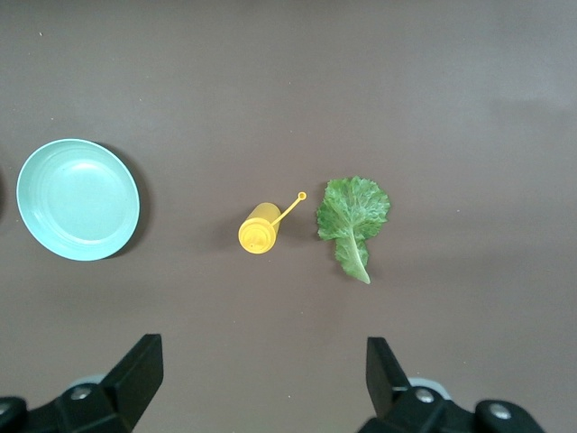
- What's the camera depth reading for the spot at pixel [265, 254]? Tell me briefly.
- Approximately 59.5 centimeters.
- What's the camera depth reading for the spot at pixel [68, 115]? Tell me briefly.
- Approximately 55.7 centimeters.
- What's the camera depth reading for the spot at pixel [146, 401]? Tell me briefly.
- Approximately 13.4 centimeters.
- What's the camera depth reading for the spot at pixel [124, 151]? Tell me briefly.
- Approximately 56.6 centimeters.
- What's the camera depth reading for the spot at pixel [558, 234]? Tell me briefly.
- Approximately 57.9 centimeters.
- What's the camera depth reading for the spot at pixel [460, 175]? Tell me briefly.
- Approximately 56.4 centimeters.
